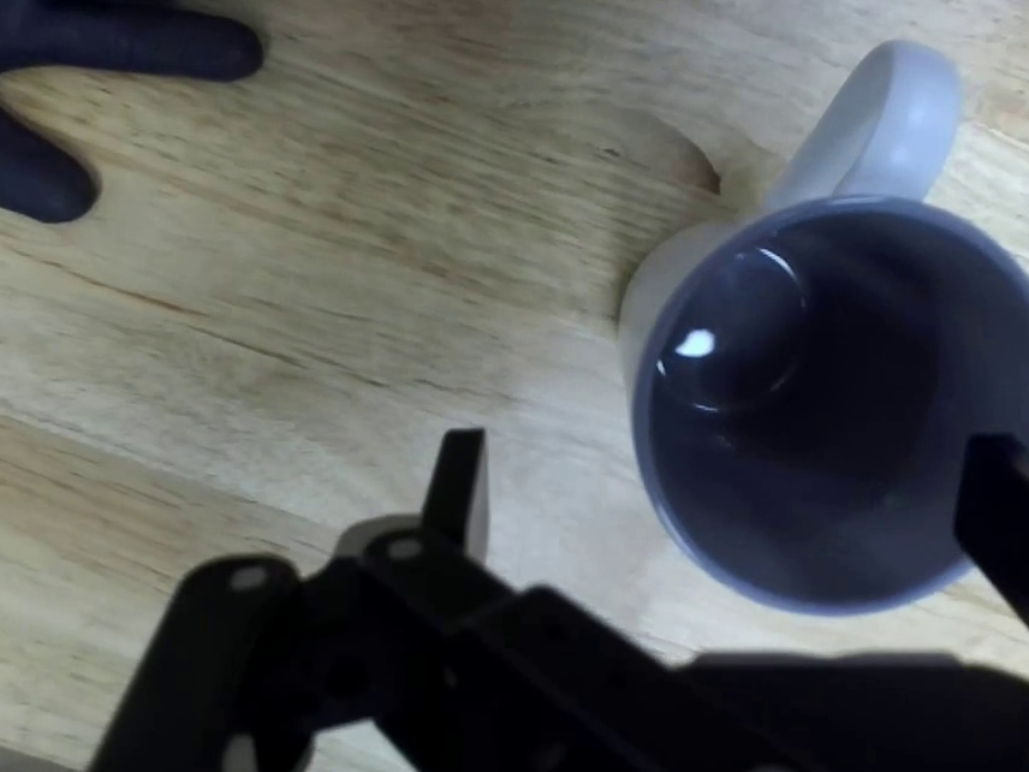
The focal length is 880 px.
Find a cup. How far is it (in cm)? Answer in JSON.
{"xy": [839, 332], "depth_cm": 27.1}
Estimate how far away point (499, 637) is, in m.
0.090
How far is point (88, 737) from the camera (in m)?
0.324
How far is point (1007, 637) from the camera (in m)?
0.320
